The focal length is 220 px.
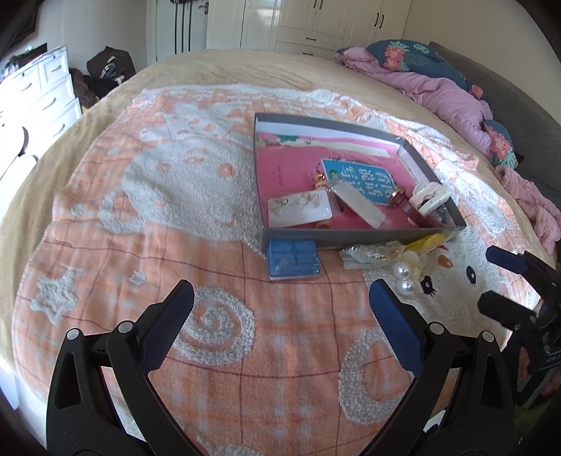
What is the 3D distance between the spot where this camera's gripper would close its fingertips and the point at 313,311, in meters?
0.06

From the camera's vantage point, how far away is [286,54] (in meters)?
1.19

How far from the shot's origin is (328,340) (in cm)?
15.6

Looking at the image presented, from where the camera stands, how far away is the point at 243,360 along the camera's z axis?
137mm

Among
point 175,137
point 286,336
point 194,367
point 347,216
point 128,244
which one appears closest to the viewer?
point 194,367

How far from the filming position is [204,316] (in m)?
0.15

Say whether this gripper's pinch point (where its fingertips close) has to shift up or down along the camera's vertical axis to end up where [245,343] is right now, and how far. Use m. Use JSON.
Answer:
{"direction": "down", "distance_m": 0.056}

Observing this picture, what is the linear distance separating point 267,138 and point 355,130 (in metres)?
0.16

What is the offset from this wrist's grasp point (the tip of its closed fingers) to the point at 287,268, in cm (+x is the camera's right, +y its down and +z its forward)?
(0.6, 0.1, 4.2)

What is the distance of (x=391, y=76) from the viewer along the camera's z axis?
1022 millimetres

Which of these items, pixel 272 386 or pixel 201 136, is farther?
pixel 201 136

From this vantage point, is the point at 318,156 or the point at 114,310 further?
the point at 318,156

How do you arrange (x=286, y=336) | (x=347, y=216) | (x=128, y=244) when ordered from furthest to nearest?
1. (x=347, y=216)
2. (x=128, y=244)
3. (x=286, y=336)

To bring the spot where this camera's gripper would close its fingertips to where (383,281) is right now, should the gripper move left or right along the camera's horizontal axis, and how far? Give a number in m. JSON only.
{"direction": "right", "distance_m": 0.054}

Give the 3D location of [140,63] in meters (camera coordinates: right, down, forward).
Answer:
(-1.911, -2.185, 1.844)

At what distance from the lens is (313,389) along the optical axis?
129 mm

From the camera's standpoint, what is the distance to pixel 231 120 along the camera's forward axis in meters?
0.36

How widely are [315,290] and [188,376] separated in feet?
0.42

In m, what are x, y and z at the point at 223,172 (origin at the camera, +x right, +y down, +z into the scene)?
(-0.072, -0.065, 0.263)

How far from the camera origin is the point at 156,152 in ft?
0.91

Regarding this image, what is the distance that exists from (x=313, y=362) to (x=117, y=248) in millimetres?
211

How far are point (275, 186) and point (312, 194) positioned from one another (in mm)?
55

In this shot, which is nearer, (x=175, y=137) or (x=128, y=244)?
(x=128, y=244)

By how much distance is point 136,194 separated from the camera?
0.22 meters

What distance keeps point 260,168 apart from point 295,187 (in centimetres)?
5.3

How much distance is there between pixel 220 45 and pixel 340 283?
8.894 feet

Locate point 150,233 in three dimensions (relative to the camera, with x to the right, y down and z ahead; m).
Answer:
(-0.131, 0.010, 0.190)
